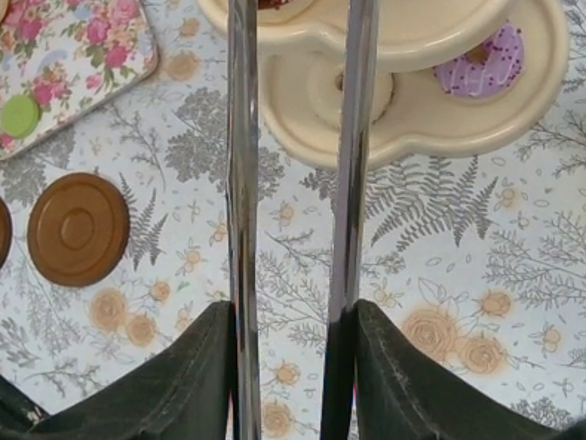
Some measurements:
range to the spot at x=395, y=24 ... 34.1cm
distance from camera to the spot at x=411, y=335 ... 44.6cm
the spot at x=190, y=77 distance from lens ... 55.3cm
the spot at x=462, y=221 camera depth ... 44.9cm
